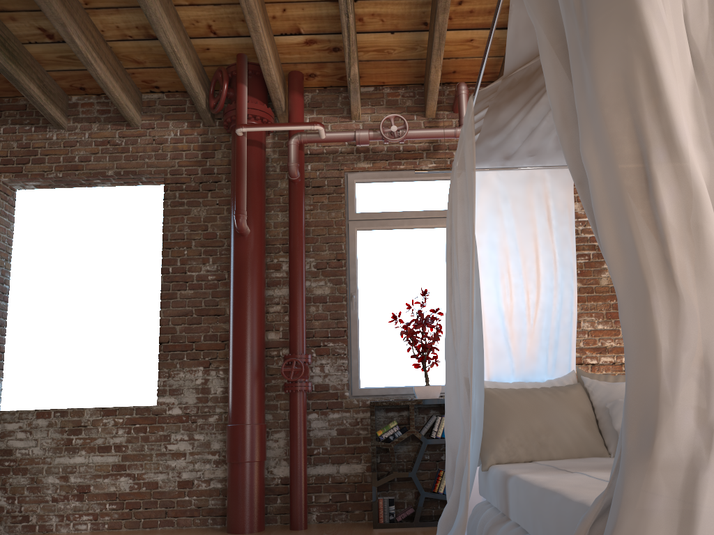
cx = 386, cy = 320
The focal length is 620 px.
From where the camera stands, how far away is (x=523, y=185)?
11.4ft

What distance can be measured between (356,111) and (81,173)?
221 cm

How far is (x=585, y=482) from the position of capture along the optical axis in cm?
192

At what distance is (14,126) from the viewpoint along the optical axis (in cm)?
491

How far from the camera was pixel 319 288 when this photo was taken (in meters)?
4.68

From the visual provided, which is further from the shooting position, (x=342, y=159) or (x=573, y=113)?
(x=342, y=159)

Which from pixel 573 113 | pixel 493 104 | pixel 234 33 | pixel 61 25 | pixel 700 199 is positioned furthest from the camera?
pixel 234 33

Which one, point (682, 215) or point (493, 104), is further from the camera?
point (493, 104)

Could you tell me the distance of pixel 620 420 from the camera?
285 centimetres

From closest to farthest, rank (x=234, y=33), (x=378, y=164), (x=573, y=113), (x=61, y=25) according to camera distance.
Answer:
(x=573, y=113)
(x=61, y=25)
(x=234, y=33)
(x=378, y=164)

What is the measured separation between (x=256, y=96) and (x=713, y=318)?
13.9 feet

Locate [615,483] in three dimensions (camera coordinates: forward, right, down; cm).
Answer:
(121, 45, 32)

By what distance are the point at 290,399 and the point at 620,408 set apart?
228cm

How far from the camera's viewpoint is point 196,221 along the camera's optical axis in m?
4.77

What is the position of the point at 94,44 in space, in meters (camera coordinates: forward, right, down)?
(4.13, -1.98, -1.86)

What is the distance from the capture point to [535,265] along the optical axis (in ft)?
11.1

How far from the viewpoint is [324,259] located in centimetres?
472

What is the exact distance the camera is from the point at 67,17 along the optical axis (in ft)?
12.4

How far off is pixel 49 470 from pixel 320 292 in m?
2.34

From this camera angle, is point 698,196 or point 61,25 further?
point 61,25

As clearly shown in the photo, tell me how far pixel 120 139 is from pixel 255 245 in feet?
5.05

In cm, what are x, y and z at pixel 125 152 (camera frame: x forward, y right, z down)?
(486, -208, -133)

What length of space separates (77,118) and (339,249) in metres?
2.37
